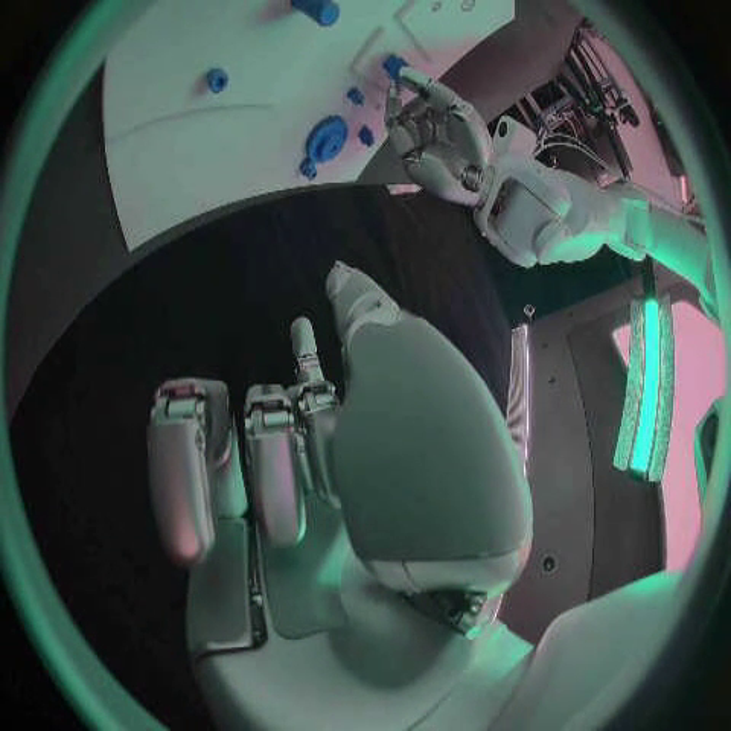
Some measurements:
### Let me know how far beyond the point at (354,177) the point at (526,297) sits along the viewing direction. Give it in m. Roughly is fine.
1.71

### farther from camera: the point at (293,180) than the point at (238,191)?
yes

### The point at (259,166) is less than 0.078 m from camera, true?
no

### Is the point at (302,156) more distant from the camera than 0.4 m?
no

### What distance separates the point at (221,159) from the camera (m)? Roughly is fine.
0.13

